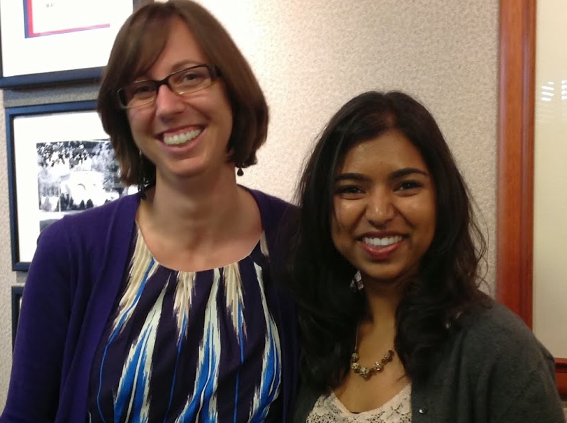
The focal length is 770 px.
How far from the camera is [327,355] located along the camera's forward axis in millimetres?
1015

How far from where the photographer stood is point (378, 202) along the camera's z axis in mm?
942

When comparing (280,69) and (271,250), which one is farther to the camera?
(280,69)

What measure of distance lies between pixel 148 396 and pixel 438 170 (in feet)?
1.59

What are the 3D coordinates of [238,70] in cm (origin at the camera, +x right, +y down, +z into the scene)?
(-6, -20, 111)

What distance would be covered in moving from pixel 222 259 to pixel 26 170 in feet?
2.17

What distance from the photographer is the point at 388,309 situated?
1.01 meters

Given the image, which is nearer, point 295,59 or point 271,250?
point 271,250

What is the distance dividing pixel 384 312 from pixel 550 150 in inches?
15.2

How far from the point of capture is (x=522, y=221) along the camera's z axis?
118 centimetres

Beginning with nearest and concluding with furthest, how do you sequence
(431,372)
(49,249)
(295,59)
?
(431,372) < (49,249) < (295,59)

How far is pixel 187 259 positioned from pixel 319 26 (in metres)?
0.49

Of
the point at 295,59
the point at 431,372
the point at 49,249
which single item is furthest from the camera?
the point at 295,59

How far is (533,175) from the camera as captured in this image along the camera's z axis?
1.18 meters

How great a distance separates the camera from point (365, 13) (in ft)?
4.30

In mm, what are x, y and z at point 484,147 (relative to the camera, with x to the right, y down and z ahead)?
(317, -100, 1225)

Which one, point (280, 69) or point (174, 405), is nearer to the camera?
point (174, 405)

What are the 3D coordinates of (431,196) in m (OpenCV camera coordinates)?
(0.18, -0.02, 0.96)

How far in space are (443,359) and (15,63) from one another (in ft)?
3.60

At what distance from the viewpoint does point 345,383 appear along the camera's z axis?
1.01 metres

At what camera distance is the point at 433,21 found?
4.14 ft

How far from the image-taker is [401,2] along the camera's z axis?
4.21 ft

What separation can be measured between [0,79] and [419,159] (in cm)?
99
